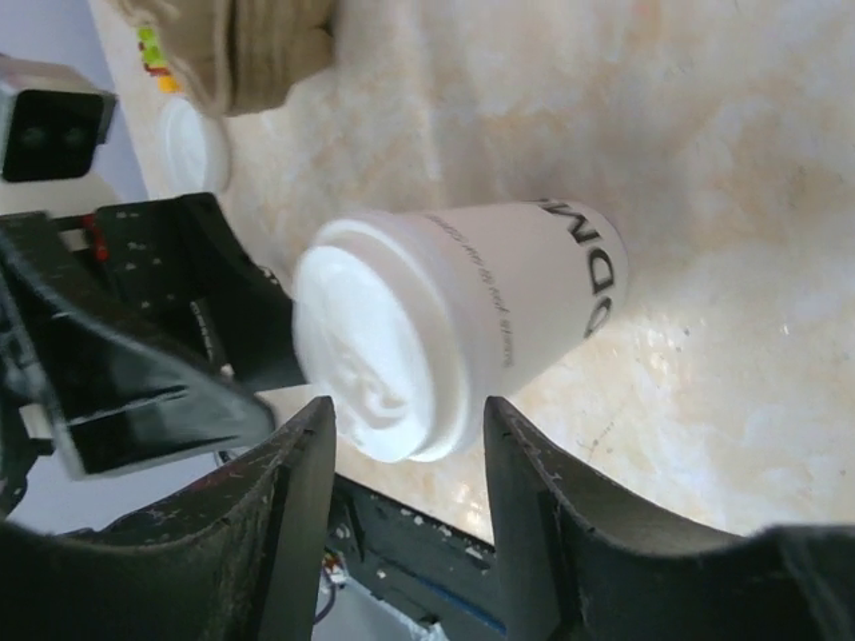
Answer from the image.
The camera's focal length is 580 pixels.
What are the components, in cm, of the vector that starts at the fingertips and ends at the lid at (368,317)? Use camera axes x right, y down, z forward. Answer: [-1.4, -2.3, 3.1]
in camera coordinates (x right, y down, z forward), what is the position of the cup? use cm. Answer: [0.7, -0.8, 16.9]
